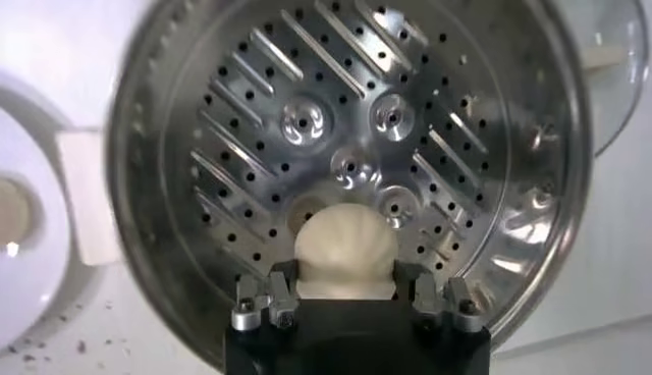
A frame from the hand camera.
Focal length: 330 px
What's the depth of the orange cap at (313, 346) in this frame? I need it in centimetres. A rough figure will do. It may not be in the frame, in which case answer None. None
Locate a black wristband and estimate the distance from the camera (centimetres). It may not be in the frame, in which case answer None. None
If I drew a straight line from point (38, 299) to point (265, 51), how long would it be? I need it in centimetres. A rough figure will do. 37cm
